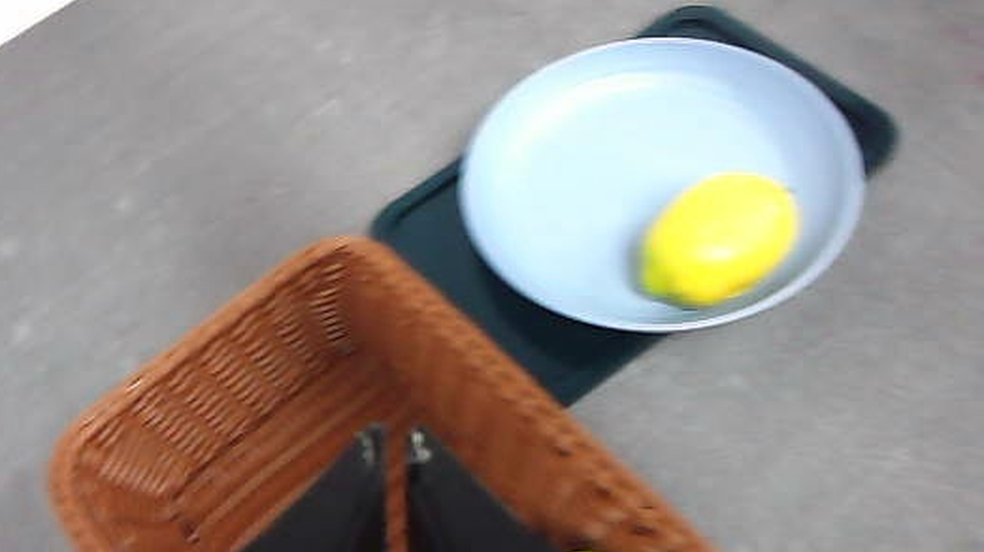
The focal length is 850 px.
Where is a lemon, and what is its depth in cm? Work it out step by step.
Pixel: (721, 240)
Endpoints: (662, 296), (775, 183)
Size in pixels = sqrt((775 - 662)^2 + (296 - 183)^2) = 160 px
True size: about 7.6 cm
Distance from the camera = focal length * true size / size in pixels = 850 * 7.6 / 160 = 40.4 cm
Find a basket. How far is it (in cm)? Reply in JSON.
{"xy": [212, 396], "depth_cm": 43.7}
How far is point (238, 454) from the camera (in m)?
0.445
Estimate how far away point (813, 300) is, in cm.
43.5
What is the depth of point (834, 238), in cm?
41.6
